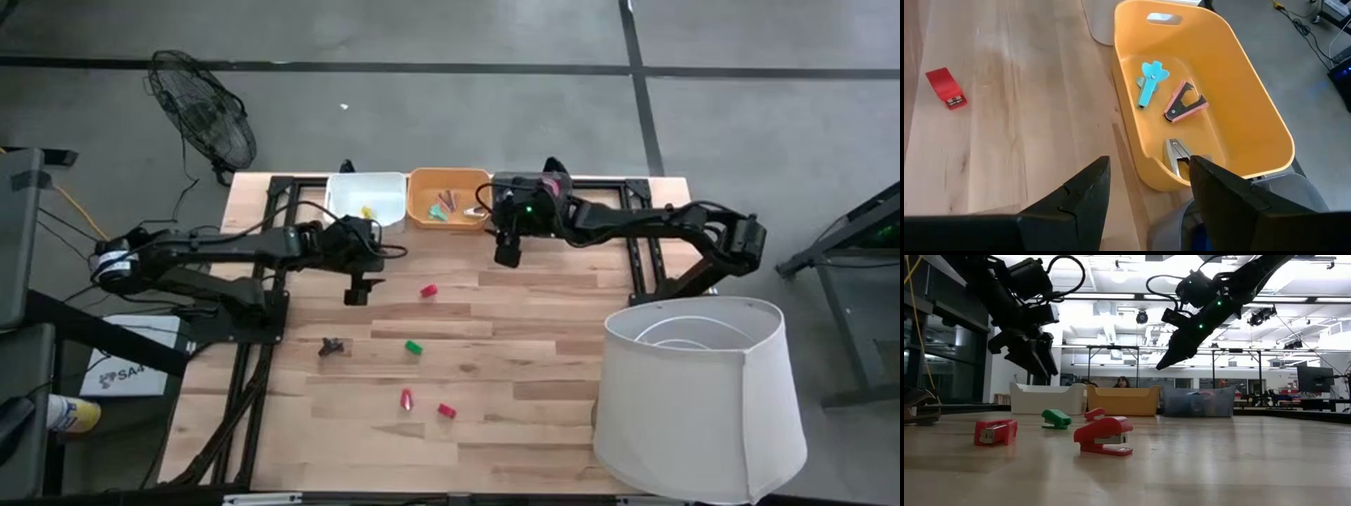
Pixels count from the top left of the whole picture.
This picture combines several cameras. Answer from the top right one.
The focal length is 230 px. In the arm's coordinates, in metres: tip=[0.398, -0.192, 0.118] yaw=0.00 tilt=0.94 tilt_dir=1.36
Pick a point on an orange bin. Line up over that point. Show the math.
Orange bin: at (1253, 126)
Going straight down, the gripper lands at: (1107, 211)
Offset right in the picture ≈ 0.143 m
Offset up in the picture ≈ 0.085 m
Picture right, in the arm's axes = (cos(yaw), sin(yaw)) = (cos(0.00), sin(0.00)) = (1.000, 0.000)
Picture up, in the arm's axes = (-sin(yaw), cos(yaw)) = (0.000, 1.000)
Move = offset right × picture right + offset up × picture up = 0.143 × (1.000, 0.000) + 0.085 × (0.000, 1.000) = (0.143, 0.085) m
Target = tip + move = (0.398, -0.192) + (0.143, 0.085) = (0.541, -0.107) m
Length of the move = √(0.143² + 0.085²) = 0.166 m
Lined up already (within 0.02 m)? 0.166 ≥ 0.02, so no
